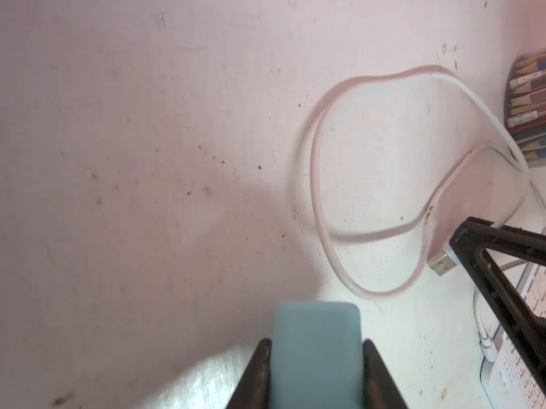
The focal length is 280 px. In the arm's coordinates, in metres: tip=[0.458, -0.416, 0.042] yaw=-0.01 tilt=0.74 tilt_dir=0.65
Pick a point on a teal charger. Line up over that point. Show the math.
Teal charger: pixel (316, 408)
Going straight down, the gripper lands at: (311, 356)
Gap right in the image ~ -0.009 m
Gap up in the image ~ -0.004 m
Image right, in the arm's axes = (cos(yaw), sin(yaw)) = (cos(-0.01), sin(-0.01)) = (1.000, -0.010)
Image up, in the arm's axes = (-sin(yaw), cos(yaw)) = (0.010, 1.000)
Move = gap right * image right + gap up * image up = -0.009 * (1.000, -0.010) + (-0.004) * (0.010, 1.000) = (-0.009, -0.004) m
Goal = tip + move = (0.458, -0.416) + (-0.009, -0.004) = (0.449, -0.420) m
Length of the move = sqrt((-0.009)**2 + (-0.004)**2) = 0.010 m
Lined up before moving (within 0.02 m)? 0.010 < 0.02, so yes
